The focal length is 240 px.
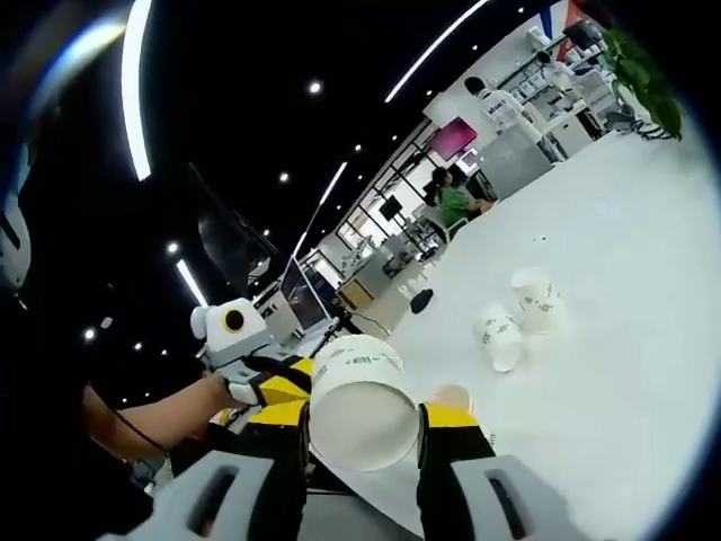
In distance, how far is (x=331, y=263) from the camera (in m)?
5.285

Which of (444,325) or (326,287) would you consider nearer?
(444,325)

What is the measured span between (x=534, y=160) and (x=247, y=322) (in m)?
1.617

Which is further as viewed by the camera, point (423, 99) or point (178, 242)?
point (423, 99)

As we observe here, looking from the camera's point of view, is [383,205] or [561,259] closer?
[561,259]

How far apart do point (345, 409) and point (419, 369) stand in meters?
0.414

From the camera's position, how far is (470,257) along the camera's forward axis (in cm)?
74.8

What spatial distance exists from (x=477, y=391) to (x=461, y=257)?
0.630 meters

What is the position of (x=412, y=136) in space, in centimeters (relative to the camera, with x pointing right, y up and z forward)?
(118.5, 354.8, 461.3)

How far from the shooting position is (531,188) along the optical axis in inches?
29.67

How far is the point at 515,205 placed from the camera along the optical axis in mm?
762

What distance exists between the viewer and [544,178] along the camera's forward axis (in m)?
0.693

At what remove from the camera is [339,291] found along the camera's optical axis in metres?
5.213

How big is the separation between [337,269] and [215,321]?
506.4 centimetres

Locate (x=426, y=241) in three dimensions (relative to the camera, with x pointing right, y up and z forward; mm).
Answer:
(1350, 990, 4783)

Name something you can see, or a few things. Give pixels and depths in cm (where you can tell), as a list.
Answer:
- table (631, 373)
- held cup (362, 415): 9.1 cm

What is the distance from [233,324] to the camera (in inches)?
9.09

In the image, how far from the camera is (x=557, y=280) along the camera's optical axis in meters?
0.313
